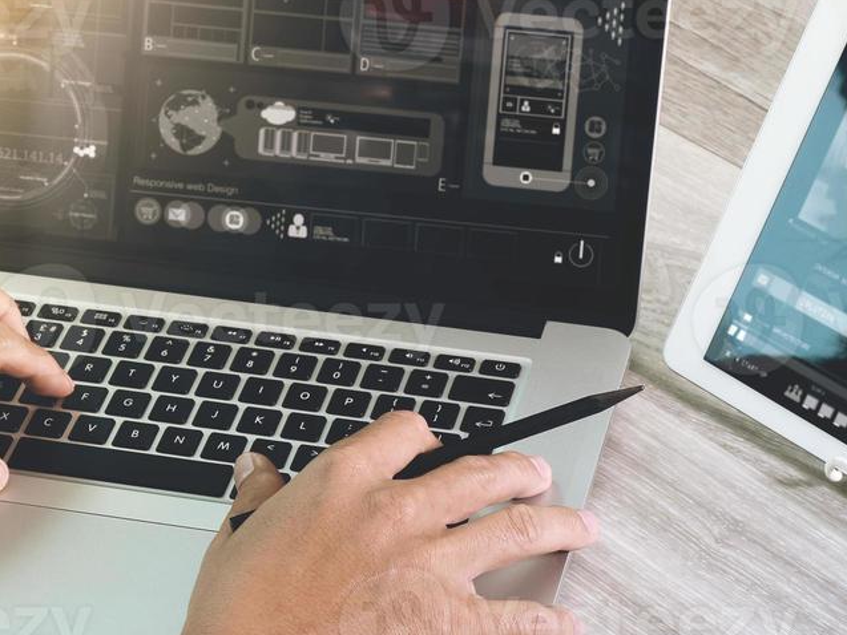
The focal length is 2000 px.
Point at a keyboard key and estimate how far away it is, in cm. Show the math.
Location: (121, 466)
Edge pixels: (12, 453), (228, 482)
Size in the image = √((228 - 12)² + (482 - 453)²) = 218 px
Real size ≈ 8.2 cm
Distance = focal length · real size / size in the image = 2000 · 8.2 / 218 = 75.2 cm
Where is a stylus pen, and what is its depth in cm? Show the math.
Location: (499, 435)
Edge pixels: (229, 529), (640, 388)
Size in the image = √((640 - 229)² + (529 - 388)²) = 435 px
Real size ≈ 15.8 cm
Distance = focal length · real size / size in the image = 2000 · 15.8 / 435 = 72.6 cm
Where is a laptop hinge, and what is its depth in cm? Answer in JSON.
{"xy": [229, 288], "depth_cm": 82.5}
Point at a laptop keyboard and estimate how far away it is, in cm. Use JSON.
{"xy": [200, 396], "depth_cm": 77.7}
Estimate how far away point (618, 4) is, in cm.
79.5
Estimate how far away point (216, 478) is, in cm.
75.1
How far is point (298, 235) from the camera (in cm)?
82.2
